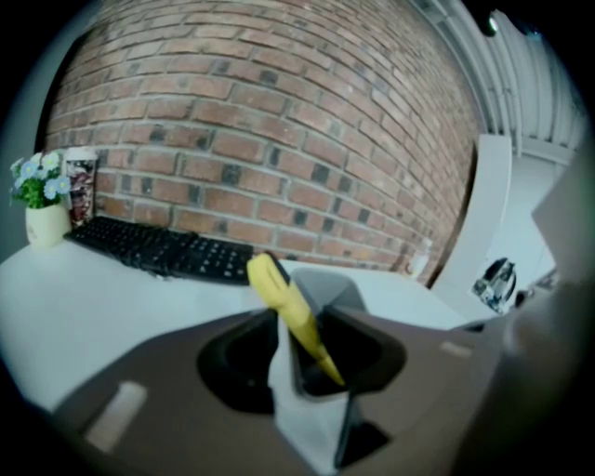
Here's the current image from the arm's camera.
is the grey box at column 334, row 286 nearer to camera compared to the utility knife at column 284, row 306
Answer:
Nope
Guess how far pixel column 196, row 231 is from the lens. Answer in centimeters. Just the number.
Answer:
27.2
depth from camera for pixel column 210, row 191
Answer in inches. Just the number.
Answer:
10.0
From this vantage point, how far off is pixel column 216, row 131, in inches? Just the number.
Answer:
8.3
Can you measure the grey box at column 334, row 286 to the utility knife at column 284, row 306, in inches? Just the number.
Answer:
4.0
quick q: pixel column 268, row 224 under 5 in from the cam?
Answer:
Nope
